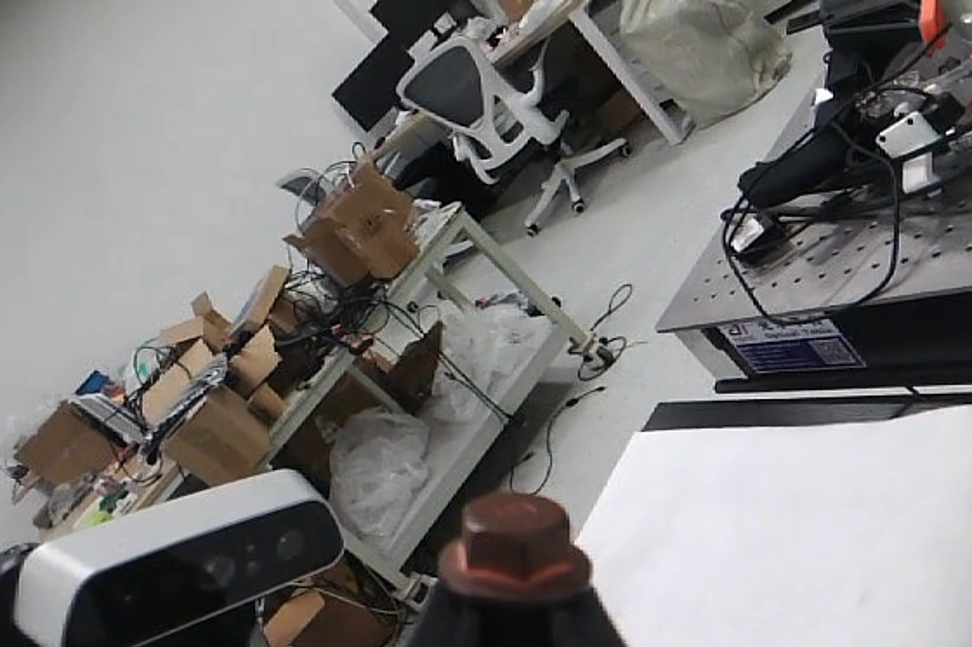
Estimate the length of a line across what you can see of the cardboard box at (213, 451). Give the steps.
Physical size ~ 18.5 cm
Edges: (194, 474), (249, 412)
Size in the image = sqrt((249 - 194)**2 + (474 - 412)**2) = 83 px
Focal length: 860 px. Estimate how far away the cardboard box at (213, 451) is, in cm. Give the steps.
Distance = focal length * physical size / size in the image = 860 * 18.5 / 83 = 191.7 cm
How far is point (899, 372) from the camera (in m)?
0.66
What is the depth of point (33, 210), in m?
3.48
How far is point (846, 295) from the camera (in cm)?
62.6
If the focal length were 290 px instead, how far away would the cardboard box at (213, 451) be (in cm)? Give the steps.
Distance = focal length * physical size / size in the image = 290 * 18.5 / 83 = 64.6 cm
